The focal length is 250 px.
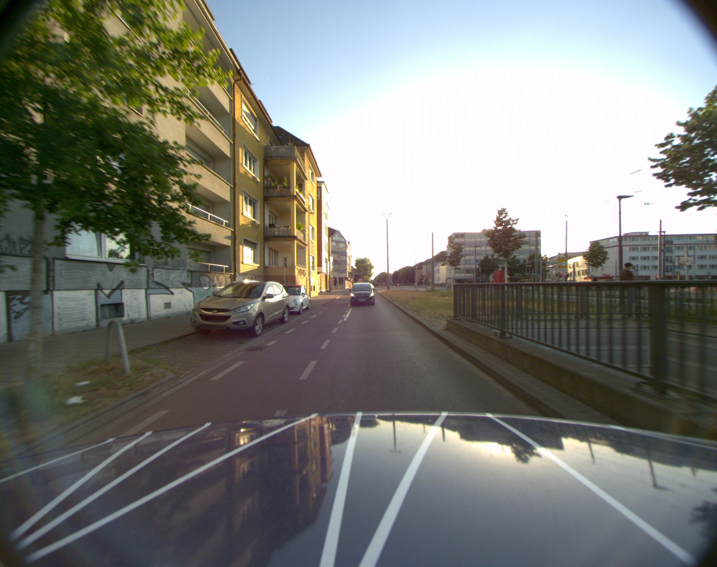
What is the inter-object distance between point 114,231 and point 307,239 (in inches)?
891

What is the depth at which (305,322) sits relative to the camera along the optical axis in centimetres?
1123

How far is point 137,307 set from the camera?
9.20 m

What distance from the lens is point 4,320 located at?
5.80m

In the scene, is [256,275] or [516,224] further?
[256,275]

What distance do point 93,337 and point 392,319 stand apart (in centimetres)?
1009

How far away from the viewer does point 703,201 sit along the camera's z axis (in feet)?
21.1

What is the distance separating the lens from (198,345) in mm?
6724

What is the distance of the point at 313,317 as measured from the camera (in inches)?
513

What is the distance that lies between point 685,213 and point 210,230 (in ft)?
60.2

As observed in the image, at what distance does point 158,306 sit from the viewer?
33.1ft

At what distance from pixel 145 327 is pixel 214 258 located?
25.1ft

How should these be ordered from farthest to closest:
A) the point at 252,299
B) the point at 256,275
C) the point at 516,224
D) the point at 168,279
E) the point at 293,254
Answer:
the point at 293,254 → the point at 256,275 → the point at 516,224 → the point at 168,279 → the point at 252,299

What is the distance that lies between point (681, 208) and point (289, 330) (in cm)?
1210

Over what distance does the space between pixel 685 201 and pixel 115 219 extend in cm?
1258

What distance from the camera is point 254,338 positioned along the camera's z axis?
729 centimetres

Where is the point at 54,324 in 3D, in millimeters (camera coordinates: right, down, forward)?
(-8190, 1016, 6746)

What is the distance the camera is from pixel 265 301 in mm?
8021

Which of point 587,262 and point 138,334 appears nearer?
point 138,334

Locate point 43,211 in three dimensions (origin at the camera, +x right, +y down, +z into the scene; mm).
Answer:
(-3282, -773, 2608)

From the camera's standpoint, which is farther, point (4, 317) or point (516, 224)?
point (516, 224)

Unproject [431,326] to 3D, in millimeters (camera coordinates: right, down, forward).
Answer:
(2560, 1430, 9010)

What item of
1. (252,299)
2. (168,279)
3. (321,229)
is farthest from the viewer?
(321,229)
